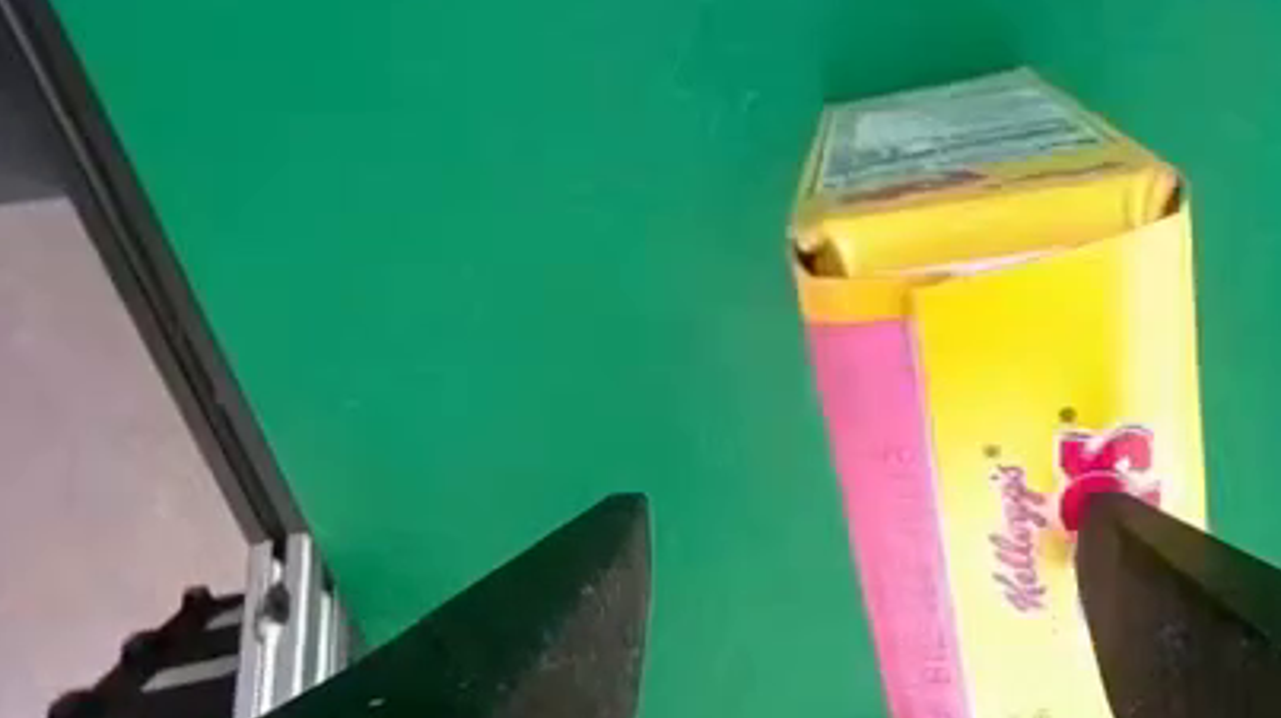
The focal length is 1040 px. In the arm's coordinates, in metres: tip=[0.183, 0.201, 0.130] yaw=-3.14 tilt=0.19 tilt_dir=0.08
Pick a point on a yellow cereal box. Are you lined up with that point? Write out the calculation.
Yellow cereal box: pixel (1006, 411)
Spot straight below the gripper: (898, 498)
Error right in the picture ≈ 0.012 m
Error up in the picture ≈ 0.012 m
Picture right, in the arm's axes = (cos(yaw), sin(yaw)) = (cos(-3.14), sin(-3.14)) = (-1.000, -0.002)
Picture up, in the arm's axes = (-sin(yaw), cos(yaw)) = (0.002, -1.000)
Move = error right × picture right + error up × picture up = 0.012 × (-1.000, -0.002) + 0.012 × (0.002, -1.000) = (-0.012, -0.012) m
Goal = tip + move = (0.183, 0.201) + (-0.012, -0.012) = (0.171, 0.189) m
Length of the move = √((-0.012)² + (-0.012)²) = 0.017 m
Lined up (within 0.02 m)? 0.017 < 0.02, so yes
